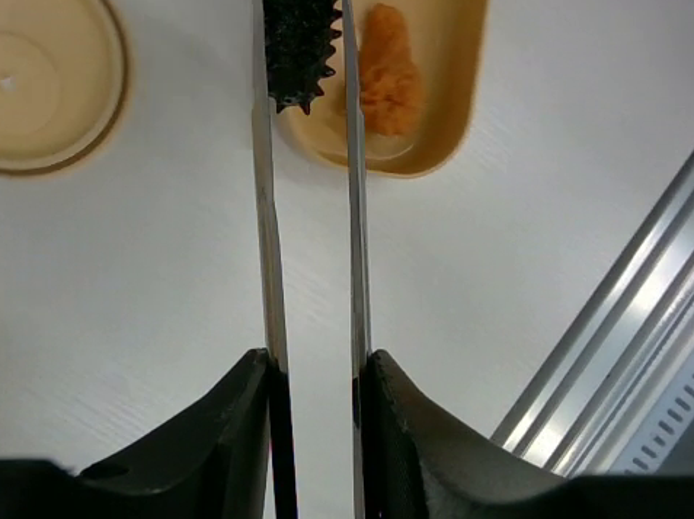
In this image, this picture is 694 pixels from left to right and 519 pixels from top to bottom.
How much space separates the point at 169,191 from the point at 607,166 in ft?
0.916

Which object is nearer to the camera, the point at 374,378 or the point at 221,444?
the point at 221,444

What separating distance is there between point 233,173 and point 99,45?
0.091m

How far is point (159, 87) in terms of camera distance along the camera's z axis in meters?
0.299

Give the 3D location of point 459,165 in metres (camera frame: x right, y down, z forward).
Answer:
(0.068, -0.057, 0.354)

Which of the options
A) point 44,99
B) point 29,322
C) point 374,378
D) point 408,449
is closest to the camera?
point 408,449

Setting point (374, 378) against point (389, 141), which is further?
point (389, 141)

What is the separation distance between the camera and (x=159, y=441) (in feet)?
0.278

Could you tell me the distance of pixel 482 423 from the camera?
388 mm

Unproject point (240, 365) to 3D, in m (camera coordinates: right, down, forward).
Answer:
(-0.025, 0.025, 0.129)

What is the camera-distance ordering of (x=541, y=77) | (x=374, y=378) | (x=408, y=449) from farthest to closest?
1. (x=541, y=77)
2. (x=374, y=378)
3. (x=408, y=449)

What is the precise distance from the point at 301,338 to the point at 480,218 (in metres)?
0.135

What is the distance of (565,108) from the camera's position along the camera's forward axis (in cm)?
36.9

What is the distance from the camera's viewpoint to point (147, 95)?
0.298 metres

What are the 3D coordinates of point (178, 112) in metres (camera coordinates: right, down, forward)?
(-0.091, -0.079, 0.304)

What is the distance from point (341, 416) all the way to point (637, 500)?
1.106ft

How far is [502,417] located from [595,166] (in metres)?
0.179

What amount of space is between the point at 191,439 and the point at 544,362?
35.1 centimetres

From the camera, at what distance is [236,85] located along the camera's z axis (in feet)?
1.018

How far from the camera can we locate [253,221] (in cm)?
32.4

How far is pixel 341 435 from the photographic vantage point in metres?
0.360

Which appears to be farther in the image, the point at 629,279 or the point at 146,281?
the point at 629,279

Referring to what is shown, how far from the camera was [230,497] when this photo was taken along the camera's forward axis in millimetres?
76
